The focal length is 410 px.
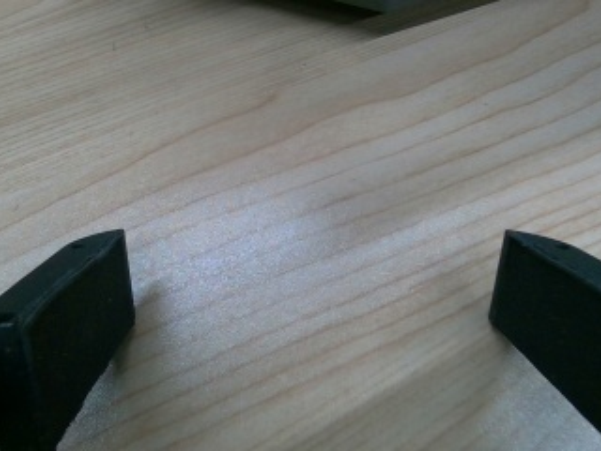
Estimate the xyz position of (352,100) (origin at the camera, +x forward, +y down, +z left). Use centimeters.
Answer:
(17.1, -5.2, -2.1)

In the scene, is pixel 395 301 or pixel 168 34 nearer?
pixel 395 301

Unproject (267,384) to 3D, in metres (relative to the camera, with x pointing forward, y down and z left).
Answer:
(0.121, 0.047, 0.010)

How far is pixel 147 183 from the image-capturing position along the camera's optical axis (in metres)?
0.146

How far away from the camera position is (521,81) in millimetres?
184

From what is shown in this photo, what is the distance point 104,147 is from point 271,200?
68mm

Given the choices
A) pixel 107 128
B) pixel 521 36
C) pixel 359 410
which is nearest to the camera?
pixel 359 410

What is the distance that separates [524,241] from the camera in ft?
0.316

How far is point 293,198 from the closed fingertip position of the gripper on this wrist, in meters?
0.039

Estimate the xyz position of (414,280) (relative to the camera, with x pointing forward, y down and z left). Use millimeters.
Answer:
(139, 19, -38)

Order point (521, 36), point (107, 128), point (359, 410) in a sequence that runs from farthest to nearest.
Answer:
point (521, 36) → point (107, 128) → point (359, 410)

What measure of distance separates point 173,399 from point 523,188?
0.143 meters

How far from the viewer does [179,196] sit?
145 mm

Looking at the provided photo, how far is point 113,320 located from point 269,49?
0.459 ft

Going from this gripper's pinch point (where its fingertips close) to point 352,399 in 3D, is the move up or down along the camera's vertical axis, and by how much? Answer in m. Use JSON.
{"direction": "down", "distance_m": 0.044}

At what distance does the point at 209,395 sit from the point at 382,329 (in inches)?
2.23

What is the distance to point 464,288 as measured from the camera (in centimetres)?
14.0

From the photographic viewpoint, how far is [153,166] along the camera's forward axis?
14.9 centimetres

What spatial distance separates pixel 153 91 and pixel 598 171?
18.0cm

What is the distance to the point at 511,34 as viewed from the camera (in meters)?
0.197

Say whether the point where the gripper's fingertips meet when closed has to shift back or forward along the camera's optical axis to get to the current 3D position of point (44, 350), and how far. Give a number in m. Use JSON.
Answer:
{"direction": "back", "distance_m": 0.052}

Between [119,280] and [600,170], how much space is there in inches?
7.02

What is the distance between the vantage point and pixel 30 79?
162mm

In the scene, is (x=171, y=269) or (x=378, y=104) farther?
(x=378, y=104)

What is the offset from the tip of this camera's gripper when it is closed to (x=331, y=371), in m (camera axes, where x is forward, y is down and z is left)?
(0.010, 0.036, -0.008)

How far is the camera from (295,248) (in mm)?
140
